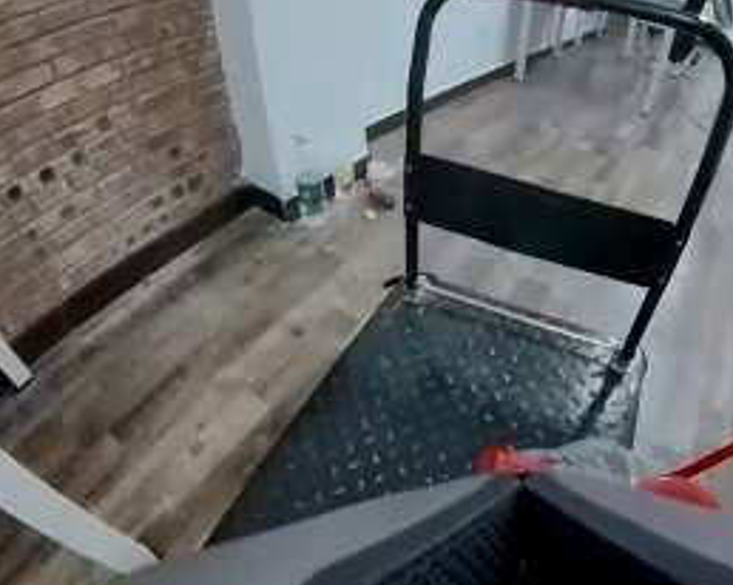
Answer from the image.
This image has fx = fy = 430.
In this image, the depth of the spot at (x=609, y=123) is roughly 6.5 ft.
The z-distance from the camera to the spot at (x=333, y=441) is 2.4 ft.
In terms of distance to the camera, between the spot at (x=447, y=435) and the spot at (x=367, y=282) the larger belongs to the spot at (x=367, y=282).
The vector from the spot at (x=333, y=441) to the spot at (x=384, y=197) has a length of 3.2 ft.
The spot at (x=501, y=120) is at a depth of 6.6 ft.
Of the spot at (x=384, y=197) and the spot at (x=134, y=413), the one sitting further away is the spot at (x=384, y=197).
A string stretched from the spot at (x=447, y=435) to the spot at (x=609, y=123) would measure 6.9 ft.
